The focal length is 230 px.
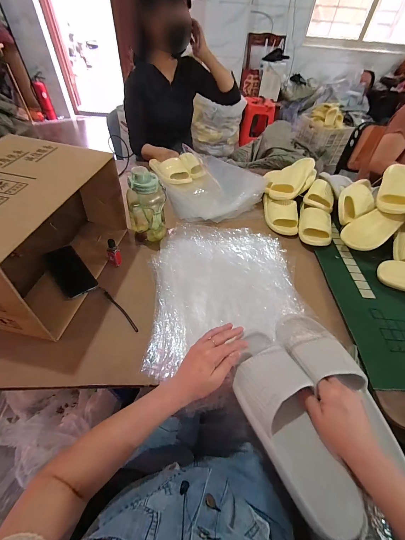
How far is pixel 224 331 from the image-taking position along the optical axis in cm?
43.4

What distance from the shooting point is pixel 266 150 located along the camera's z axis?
45.96 inches

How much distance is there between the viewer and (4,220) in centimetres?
41.5

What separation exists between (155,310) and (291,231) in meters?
0.548

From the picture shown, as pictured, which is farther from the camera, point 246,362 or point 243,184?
point 243,184

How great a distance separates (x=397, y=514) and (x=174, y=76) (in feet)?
4.548

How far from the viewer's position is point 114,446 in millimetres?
343

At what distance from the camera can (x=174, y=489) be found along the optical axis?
14.13 inches

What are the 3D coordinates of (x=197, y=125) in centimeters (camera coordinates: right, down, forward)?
(-5.6, -148.4, 237.4)

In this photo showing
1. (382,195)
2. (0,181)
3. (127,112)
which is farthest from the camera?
(127,112)

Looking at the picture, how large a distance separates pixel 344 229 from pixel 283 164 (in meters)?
0.509

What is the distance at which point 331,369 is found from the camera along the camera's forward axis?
37.1cm

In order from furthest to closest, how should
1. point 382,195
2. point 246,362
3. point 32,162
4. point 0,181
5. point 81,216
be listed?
point 382,195 → point 81,216 → point 32,162 → point 0,181 → point 246,362

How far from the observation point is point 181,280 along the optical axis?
601 millimetres

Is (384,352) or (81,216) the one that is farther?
(81,216)

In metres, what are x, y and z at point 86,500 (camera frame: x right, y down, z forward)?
(-0.162, 0.322, 0.323)

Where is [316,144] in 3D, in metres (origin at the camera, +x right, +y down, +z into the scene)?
(1.185, -1.302, 2.402)

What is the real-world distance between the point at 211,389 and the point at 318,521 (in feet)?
0.674

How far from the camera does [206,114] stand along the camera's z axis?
7.491 feet

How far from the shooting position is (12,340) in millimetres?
476

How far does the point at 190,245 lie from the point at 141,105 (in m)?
0.766

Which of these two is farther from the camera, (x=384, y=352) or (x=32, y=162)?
(x=384, y=352)

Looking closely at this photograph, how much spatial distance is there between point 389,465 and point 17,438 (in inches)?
44.00
